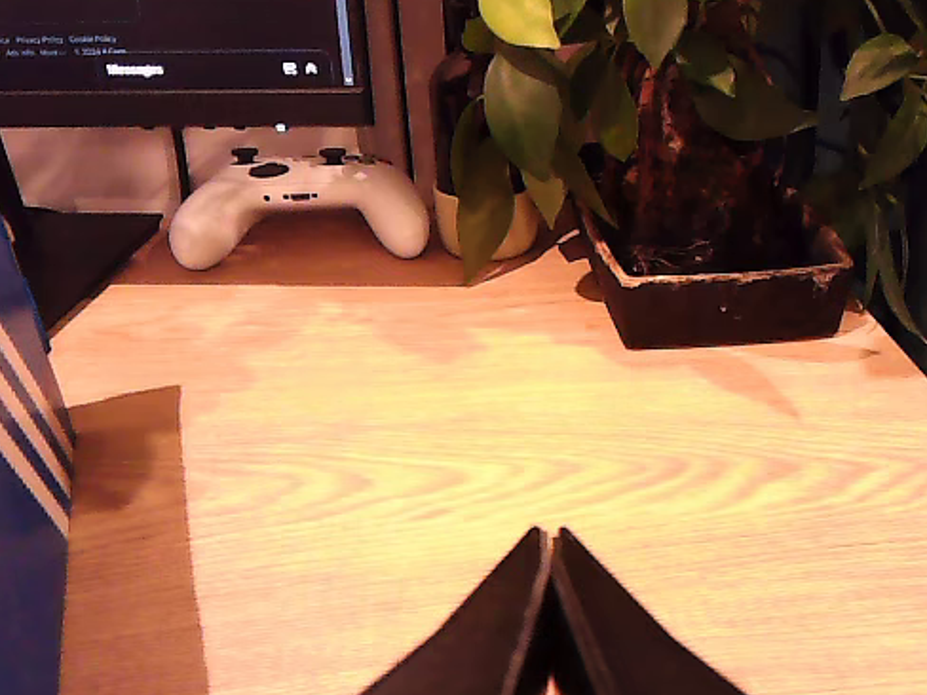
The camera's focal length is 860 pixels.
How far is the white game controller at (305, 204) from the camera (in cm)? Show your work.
Physical size ≈ 14.7 cm
Edge pixels: (177, 211), (418, 198)
Apparent size = √((418 - 177)² + (211 - 198)²) = 241 px
Distance from the camera = focal length × physical size / apparent size = 860 × 14.7 / 241 = 52.5 cm
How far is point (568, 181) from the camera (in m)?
0.446
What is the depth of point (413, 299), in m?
0.503
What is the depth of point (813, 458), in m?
0.370
